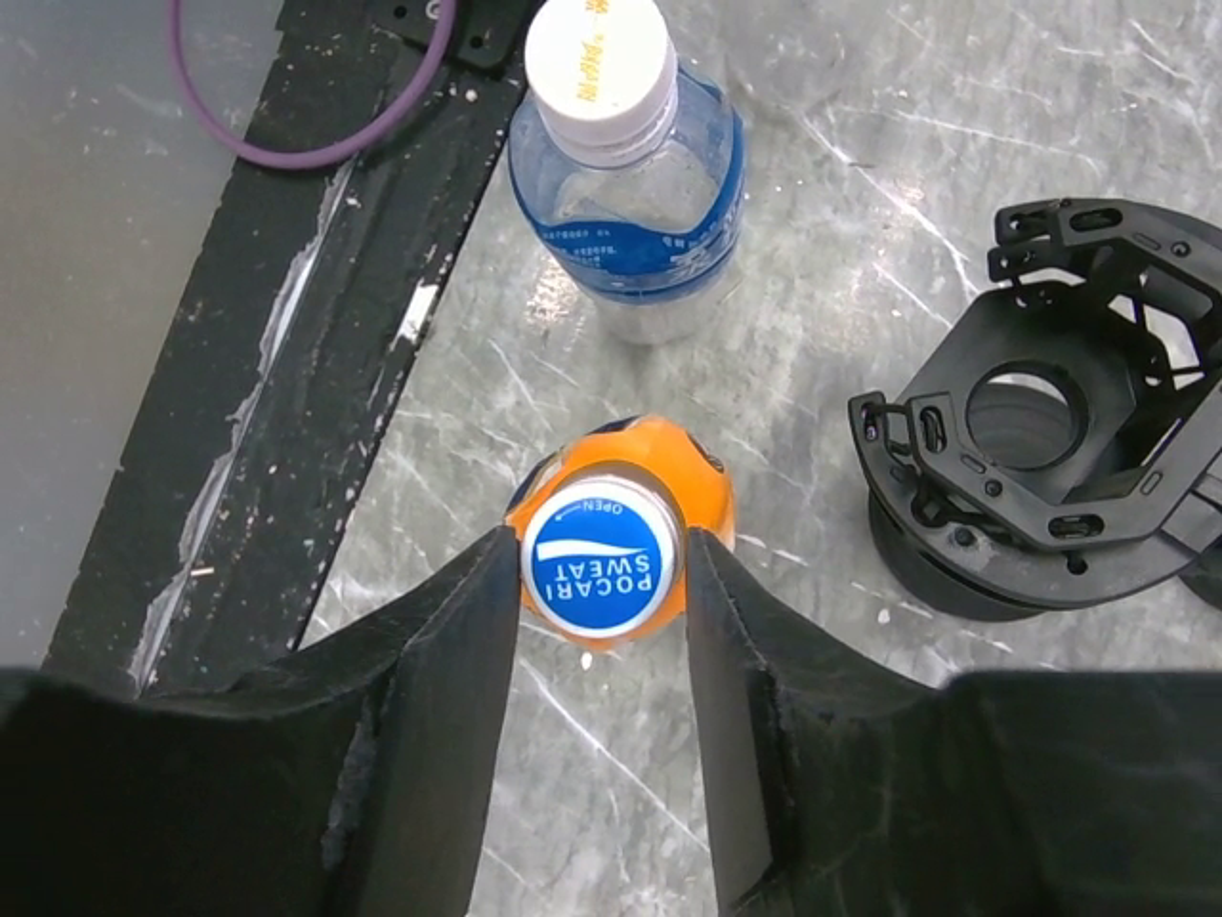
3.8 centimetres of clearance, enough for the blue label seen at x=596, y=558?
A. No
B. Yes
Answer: B
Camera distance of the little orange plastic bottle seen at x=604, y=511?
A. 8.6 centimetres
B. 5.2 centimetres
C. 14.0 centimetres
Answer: C
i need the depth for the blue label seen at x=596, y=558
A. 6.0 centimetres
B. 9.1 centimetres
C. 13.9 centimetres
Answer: C
